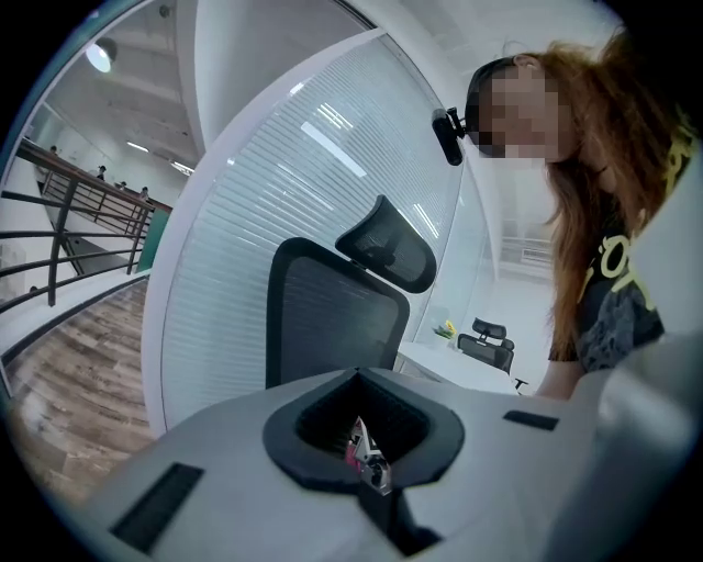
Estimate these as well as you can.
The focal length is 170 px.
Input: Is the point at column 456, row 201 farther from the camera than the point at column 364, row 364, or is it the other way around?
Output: The point at column 456, row 201
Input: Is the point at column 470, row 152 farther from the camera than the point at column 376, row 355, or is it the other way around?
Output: The point at column 470, row 152
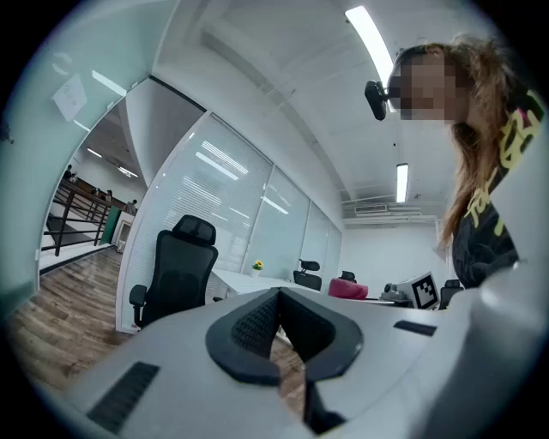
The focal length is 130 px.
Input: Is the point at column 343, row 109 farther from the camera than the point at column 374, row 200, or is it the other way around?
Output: The point at column 374, row 200
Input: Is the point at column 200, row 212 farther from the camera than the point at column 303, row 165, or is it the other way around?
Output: The point at column 303, row 165
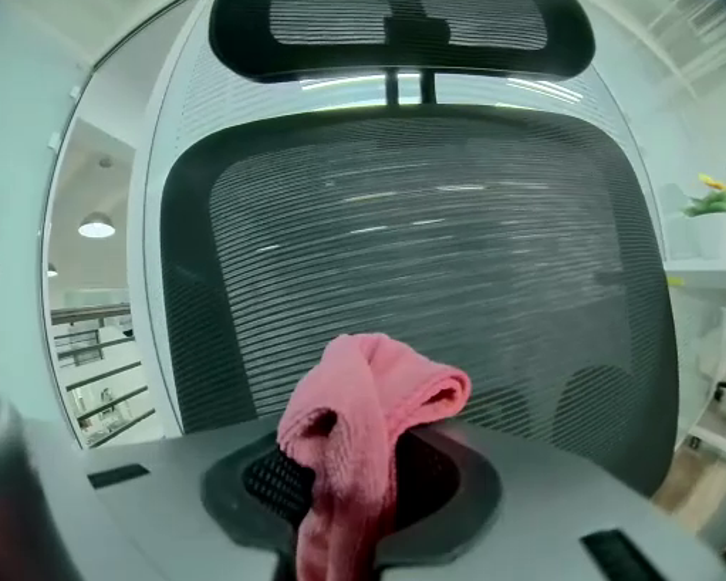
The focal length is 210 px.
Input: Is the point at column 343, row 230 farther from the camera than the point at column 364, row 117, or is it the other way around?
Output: The point at column 364, row 117
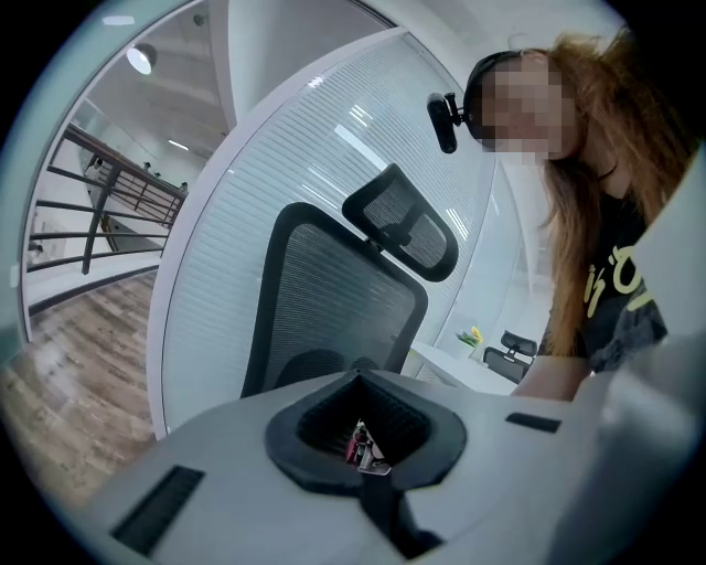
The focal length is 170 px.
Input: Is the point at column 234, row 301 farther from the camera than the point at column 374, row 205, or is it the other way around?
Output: The point at column 234, row 301
